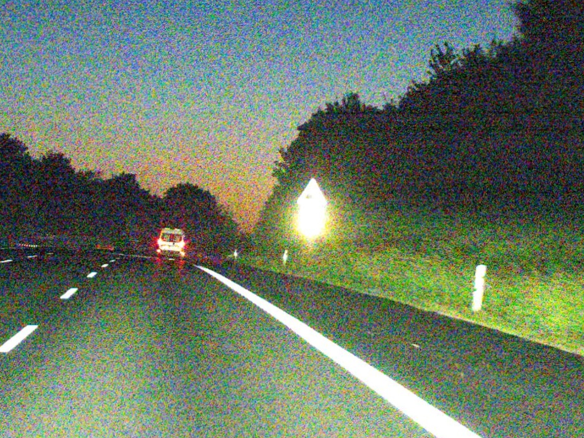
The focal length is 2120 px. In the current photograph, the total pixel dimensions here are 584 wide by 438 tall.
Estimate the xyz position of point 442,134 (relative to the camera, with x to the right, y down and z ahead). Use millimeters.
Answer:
(5667, -3170, 80332)

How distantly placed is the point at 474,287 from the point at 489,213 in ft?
52.3

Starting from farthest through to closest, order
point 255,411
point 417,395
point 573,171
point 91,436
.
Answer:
1. point 573,171
2. point 417,395
3. point 255,411
4. point 91,436

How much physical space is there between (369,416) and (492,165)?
43.2 meters

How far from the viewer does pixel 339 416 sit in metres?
16.7

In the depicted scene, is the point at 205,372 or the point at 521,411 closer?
the point at 521,411

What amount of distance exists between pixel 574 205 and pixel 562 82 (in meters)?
8.74

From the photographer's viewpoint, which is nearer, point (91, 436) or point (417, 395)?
point (91, 436)

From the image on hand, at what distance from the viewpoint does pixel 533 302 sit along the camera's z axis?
3491 cm

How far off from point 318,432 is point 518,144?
140 feet

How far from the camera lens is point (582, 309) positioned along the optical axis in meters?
30.9

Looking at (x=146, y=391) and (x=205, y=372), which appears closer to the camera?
(x=146, y=391)

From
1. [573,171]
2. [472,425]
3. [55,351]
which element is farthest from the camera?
[573,171]

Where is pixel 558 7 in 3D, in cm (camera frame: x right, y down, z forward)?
(772, -608, 6197)

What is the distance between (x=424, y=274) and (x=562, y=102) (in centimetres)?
817

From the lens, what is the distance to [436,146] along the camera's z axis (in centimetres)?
7066

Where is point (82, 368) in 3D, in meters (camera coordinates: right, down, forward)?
(-2.12, 1.51, 21.41)

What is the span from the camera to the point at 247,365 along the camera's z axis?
22317 mm

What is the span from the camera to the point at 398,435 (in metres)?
15.3

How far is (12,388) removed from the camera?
18652 mm

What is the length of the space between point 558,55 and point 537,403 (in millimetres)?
43081

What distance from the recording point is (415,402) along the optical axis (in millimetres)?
18096

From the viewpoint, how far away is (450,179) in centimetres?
6413
